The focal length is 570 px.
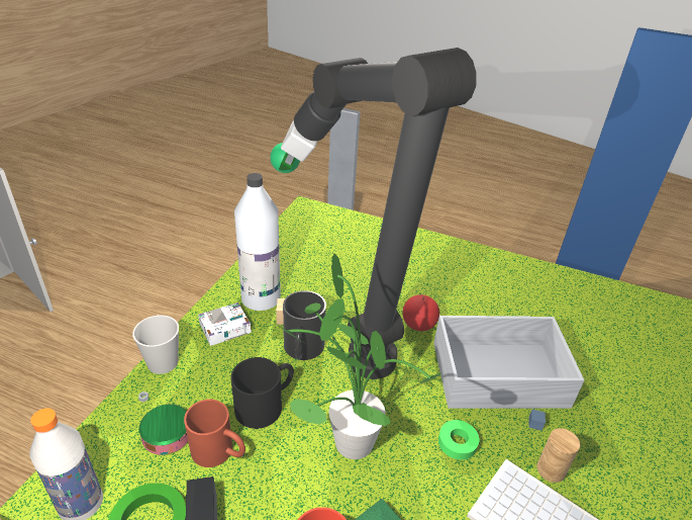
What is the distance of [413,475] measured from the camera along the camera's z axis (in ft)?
3.125

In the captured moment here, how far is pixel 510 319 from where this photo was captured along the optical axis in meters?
1.160

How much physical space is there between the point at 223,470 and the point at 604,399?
0.732m

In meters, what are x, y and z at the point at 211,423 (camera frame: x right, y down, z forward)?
(-0.233, 0.283, 0.982)

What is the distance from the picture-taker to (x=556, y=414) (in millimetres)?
1070

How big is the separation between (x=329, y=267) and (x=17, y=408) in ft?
4.345

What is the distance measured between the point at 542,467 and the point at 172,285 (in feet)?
6.282

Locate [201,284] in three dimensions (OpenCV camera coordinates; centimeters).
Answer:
(-64.3, 11.0, 251.9)

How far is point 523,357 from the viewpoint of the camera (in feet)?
3.868

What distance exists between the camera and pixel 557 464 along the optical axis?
3.042ft

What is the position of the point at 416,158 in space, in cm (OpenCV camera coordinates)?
(9.9, -14.3, 79.9)

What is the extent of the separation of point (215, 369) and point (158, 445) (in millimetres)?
206

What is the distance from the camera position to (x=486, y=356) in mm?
1176

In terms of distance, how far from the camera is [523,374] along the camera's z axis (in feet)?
3.744

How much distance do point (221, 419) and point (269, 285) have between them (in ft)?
1.105

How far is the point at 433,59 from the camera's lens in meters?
0.713

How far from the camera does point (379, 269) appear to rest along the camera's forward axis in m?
0.959
